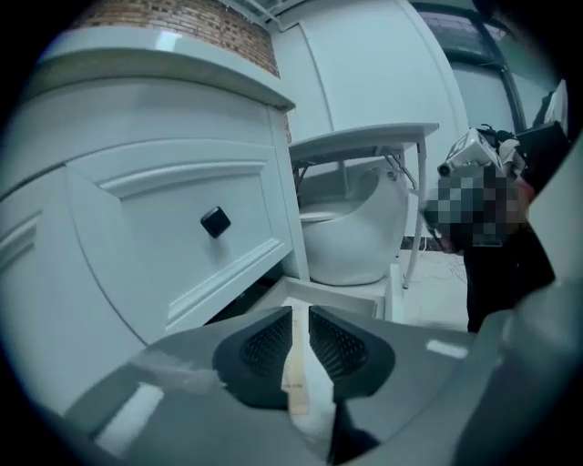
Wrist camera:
Of the spot at pixel (297, 219) and the spot at pixel (230, 171), the one in front from the camera's view is the spot at pixel (230, 171).
Of the spot at pixel (189, 258) and the spot at pixel (263, 306), the one in front from the camera's view is the spot at pixel (189, 258).
Of the spot at pixel (209, 195) and the spot at pixel (371, 194), the one in front from the camera's view is the spot at pixel (209, 195).
Relative to the camera, the spot at pixel (335, 116) sits at a depth of 819 millimeters.
